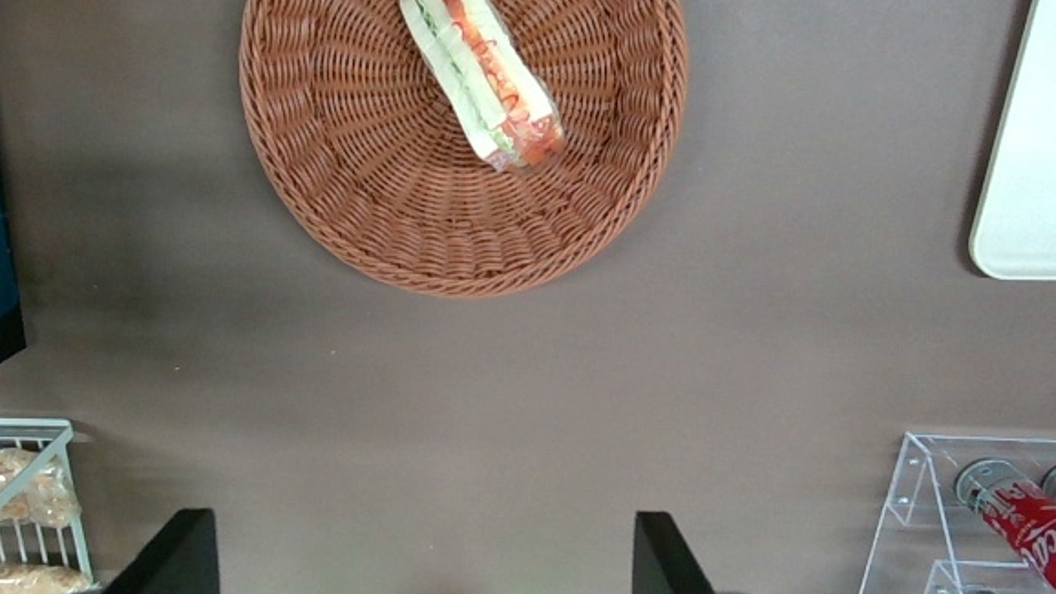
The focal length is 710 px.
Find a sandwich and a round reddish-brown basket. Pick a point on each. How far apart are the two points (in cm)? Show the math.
Sandwich: pixel (479, 63), depth ≈ 42.0 cm
Round reddish-brown basket: pixel (333, 121), depth ≈ 51.6 cm
Gap across the image ≈ 10.8 cm
Depth gap = 51.6 − 42.0 = 9.6 cm
Straight-line distance = √(gap across the image² + depth gap²) = √(10.8² + 9.6²) = 14.4 cm
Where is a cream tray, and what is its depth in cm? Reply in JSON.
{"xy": [1027, 156], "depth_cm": 52.5}
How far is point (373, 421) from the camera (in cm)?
61.6
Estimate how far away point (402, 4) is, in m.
0.466
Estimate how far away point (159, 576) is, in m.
0.122
